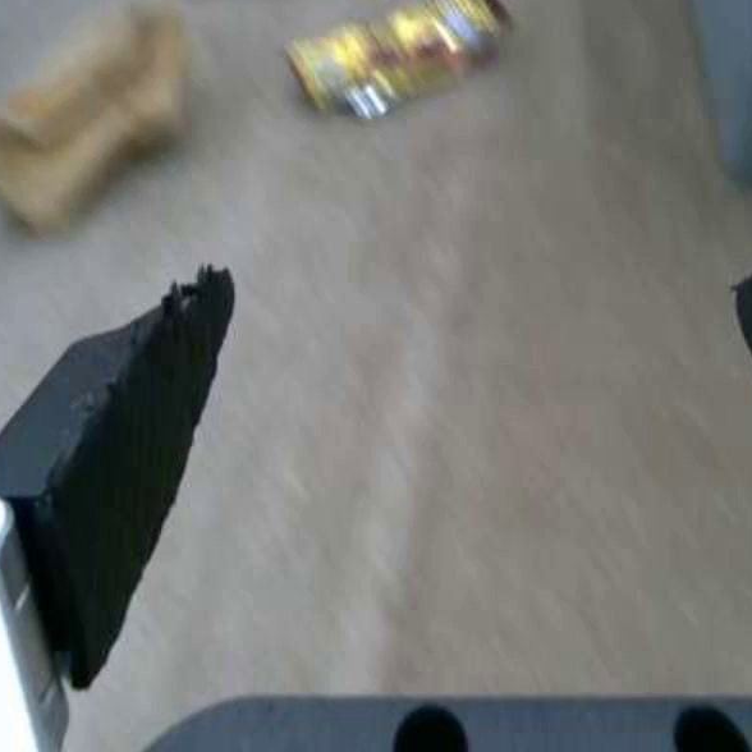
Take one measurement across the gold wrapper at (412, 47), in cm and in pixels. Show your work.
Actual size ≈ 19.8 cm
Edges: (305, 92), (504, 10)
Apparent size = √((504 - 305)² + (92 - 10)²) = 215 px
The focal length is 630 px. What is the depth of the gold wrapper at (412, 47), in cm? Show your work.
Depth = focal length · actual size / apparent size = 630 · 19.8 / 215 = 58.0 cm
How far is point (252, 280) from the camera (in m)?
0.441
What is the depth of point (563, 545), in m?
0.337
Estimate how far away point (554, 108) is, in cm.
55.5
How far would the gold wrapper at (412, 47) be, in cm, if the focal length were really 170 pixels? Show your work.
Depth = focal length · actual size / apparent size = 170 · 19.8 / 215 = 15.7 cm
